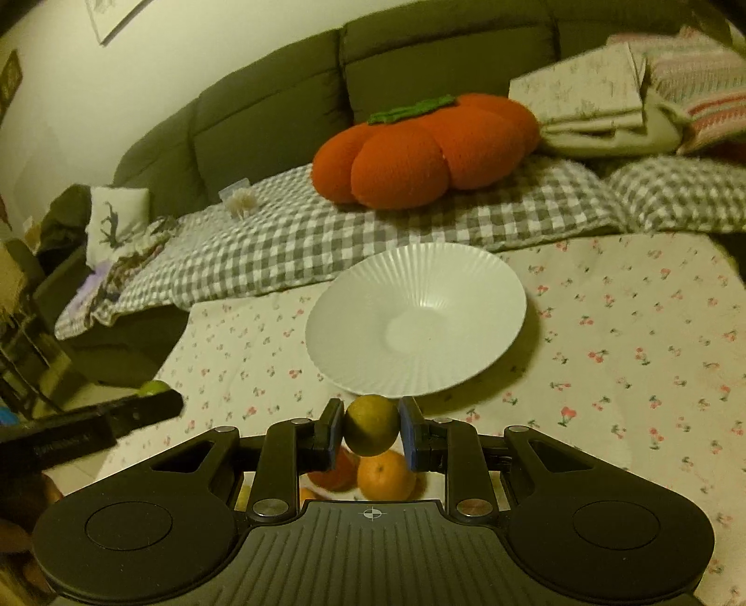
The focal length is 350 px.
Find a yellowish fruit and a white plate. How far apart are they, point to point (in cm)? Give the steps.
Yellowish fruit: at (371, 417), depth ≈ 12.7 cm
White plate: at (415, 318), depth ≈ 36.1 cm
Difference across the image ≈ 5.9 cm
Depth difference = 36.1 - 12.7 = 23.4 cm
Distance = √(difference across the image² + depth difference²) = √(5.9² + 23.4²) = 24.1 cm
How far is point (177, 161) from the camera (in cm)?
100.9
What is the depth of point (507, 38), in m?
0.591
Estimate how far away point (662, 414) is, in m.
0.190
